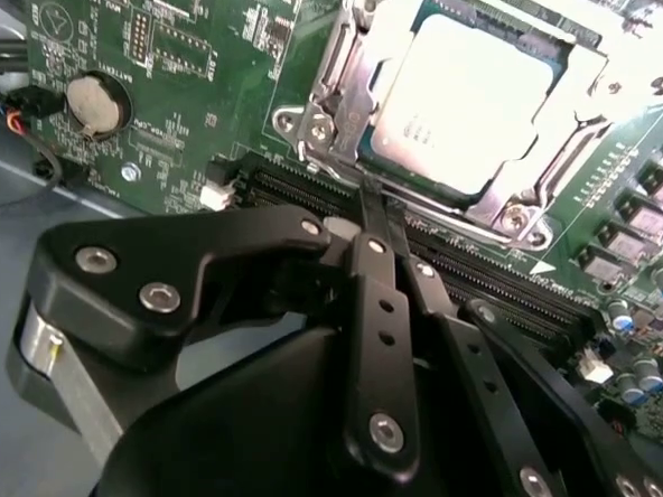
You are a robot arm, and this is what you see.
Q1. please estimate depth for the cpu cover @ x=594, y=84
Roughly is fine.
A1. Depth: 12 centimetres.

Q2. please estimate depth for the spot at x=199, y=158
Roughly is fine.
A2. Depth: 17 centimetres.

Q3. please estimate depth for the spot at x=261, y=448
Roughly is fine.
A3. Depth: 6 centimetres.

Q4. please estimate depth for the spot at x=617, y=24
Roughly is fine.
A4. Depth: 11 centimetres.

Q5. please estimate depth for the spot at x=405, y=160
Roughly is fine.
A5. Depth: 14 centimetres.

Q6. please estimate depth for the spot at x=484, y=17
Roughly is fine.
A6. Depth: 12 centimetres.

